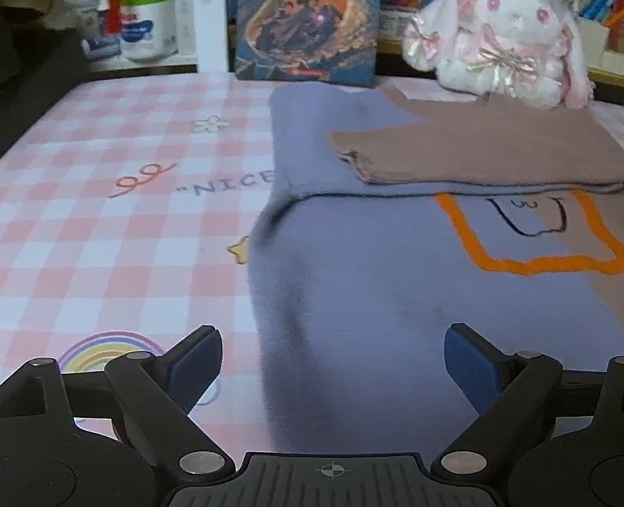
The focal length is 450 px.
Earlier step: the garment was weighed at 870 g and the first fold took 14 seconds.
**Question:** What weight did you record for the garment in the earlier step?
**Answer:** The recorded weight was 870 g.

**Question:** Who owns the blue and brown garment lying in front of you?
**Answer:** I can't tell from the photo who owns the garment.

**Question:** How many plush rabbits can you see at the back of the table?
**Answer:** I can see one plush rabbit.

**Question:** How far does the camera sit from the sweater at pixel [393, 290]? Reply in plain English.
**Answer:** Somewhere near 0.242 metres.

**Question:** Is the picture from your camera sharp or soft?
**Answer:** Somewhat soft and grainy

